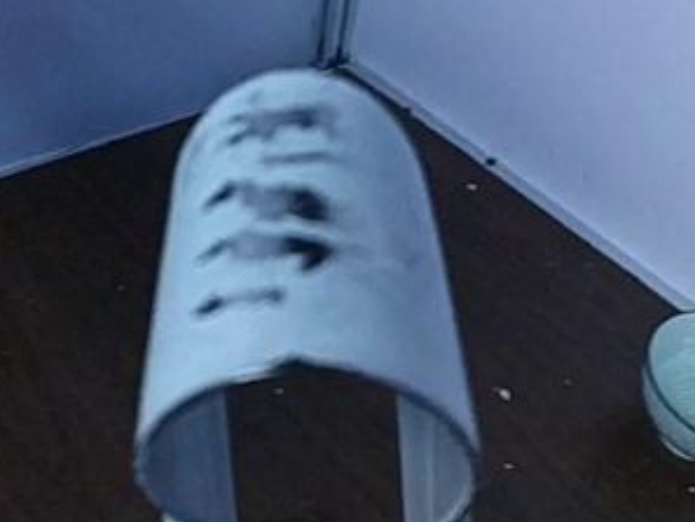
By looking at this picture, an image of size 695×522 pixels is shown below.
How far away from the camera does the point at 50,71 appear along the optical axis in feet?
2.00

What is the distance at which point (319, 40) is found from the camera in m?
0.80

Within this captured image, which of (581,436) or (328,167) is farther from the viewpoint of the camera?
(581,436)

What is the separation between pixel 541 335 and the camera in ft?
1.78

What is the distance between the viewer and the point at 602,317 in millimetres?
563

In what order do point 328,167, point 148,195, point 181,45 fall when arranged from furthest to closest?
1. point 181,45
2. point 148,195
3. point 328,167

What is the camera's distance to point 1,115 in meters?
0.60

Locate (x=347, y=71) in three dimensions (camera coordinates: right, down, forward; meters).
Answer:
(0.000, -0.189, 0.779)

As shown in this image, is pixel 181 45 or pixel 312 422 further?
pixel 181 45

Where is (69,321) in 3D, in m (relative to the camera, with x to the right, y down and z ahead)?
(-0.177, 0.042, 0.487)

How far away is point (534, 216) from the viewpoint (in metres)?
0.64

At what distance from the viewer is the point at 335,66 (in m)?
0.81

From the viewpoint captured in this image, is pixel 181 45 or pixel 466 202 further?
pixel 181 45

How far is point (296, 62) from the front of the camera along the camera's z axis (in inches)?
31.24

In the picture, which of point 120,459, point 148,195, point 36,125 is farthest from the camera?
point 36,125

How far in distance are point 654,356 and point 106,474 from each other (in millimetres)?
329

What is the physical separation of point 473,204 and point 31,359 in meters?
0.36

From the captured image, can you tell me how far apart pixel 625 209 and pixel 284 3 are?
0.37 metres

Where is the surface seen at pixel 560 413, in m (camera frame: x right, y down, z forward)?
(0.136, 0.100, 0.495)

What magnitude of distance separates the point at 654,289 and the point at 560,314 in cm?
9.4

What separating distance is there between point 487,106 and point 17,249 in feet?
1.37

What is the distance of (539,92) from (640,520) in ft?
1.19

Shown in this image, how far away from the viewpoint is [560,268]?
596mm
